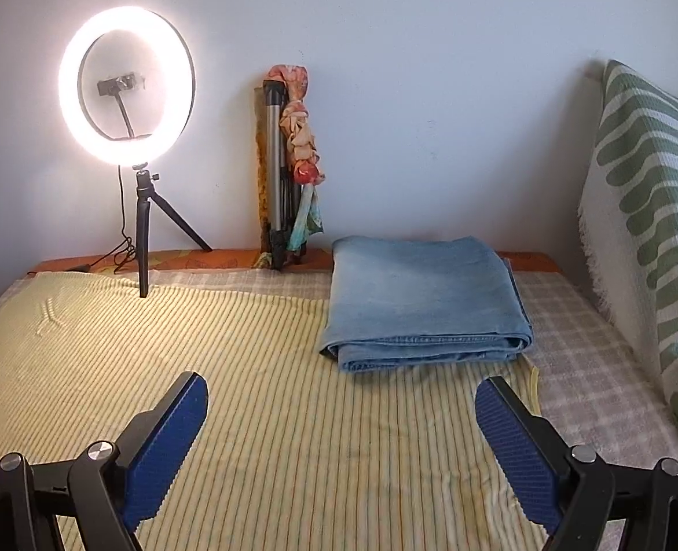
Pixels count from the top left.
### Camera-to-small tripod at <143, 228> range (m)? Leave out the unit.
0.536

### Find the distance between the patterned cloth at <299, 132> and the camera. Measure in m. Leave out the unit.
0.493

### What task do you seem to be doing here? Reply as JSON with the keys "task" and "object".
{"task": "folding or handling clothing", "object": "folded blue denim garment"}

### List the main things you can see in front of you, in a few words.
Lit light on a stand, folded denim, striped cloth, checked cloth, folded tripod, scarf, green-and-white fabric

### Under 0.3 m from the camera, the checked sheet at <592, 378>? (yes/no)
No.

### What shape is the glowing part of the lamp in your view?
It is shaped like a ring.

